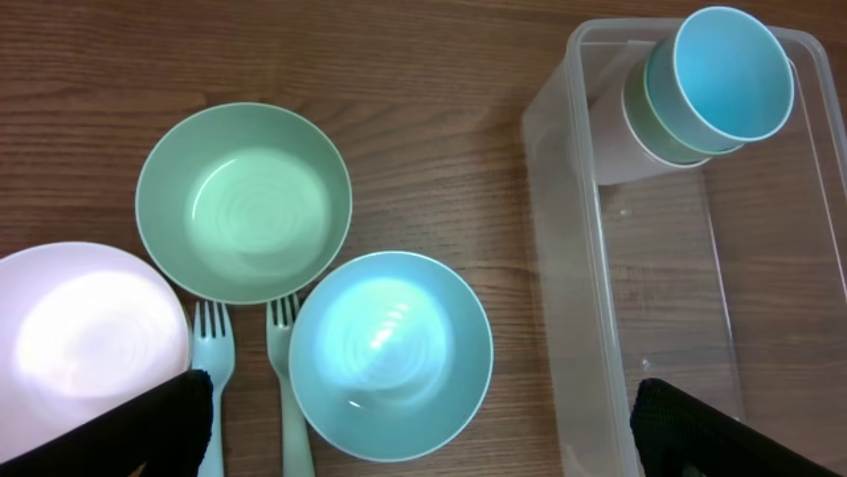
Prompt: If each half of the frame held a separate inventory, which half's inventory, left or right, would be missing the green bowl seen at (245, 194)?
Response: right

Prompt: Suppose a robot must pull the blue cup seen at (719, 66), not push it, so it ends up further off-centre in the image. Which side of the blue cup should the gripper hold, right or left?
Response: right

